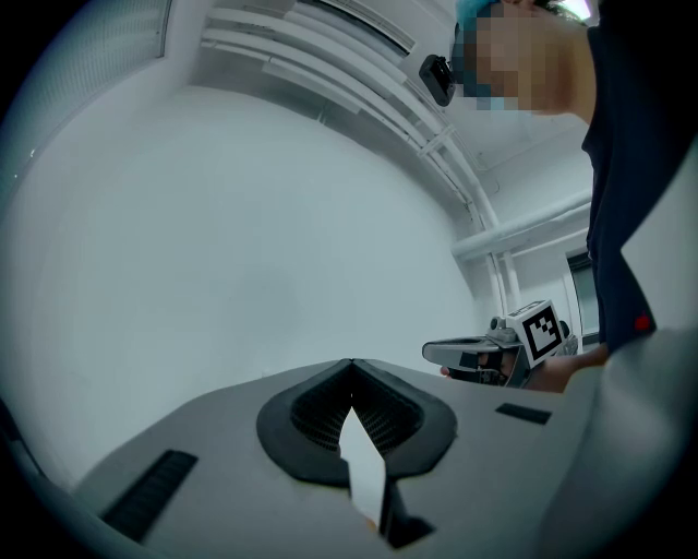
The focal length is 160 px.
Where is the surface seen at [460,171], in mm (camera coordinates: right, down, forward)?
(1346, -1303, 1563)

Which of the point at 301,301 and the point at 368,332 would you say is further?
the point at 368,332

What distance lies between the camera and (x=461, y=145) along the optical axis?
1.44 m

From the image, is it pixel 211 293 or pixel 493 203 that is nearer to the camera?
pixel 211 293

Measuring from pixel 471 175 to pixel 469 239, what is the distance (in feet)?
2.56

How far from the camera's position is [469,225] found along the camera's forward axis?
189.3cm

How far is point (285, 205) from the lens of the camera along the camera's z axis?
69.1cm

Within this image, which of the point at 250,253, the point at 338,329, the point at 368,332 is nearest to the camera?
the point at 250,253

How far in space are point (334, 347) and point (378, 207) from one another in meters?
0.94

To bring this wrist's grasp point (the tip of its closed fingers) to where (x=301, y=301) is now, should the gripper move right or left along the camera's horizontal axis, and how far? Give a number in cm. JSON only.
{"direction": "left", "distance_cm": 19.8}

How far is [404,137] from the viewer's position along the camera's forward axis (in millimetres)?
1185

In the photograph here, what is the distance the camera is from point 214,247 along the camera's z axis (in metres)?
0.49

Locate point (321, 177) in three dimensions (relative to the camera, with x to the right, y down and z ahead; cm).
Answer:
(-16.6, -59.2, 86.0)

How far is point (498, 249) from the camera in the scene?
139.8 centimetres

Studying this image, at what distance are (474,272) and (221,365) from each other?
2.60 meters

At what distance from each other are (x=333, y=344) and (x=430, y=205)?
180.3 centimetres

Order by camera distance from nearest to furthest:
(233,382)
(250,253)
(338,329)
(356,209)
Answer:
(233,382)
(250,253)
(338,329)
(356,209)

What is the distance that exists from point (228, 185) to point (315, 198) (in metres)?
0.42

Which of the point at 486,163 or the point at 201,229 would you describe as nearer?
the point at 201,229

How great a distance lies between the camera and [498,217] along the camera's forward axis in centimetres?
150.5

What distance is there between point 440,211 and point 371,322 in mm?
1797

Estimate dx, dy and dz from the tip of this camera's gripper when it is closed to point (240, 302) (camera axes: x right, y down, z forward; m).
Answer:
(-0.383, 0.028, 0.393)

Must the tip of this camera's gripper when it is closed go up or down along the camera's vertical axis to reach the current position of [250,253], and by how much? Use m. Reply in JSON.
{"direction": "up", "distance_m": 0.149}

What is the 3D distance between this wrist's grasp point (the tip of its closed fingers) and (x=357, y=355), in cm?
65.8

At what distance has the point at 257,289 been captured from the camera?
54.8 centimetres

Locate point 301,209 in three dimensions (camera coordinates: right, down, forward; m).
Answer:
(-0.231, -0.336, 0.736)

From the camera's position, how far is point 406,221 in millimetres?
1251
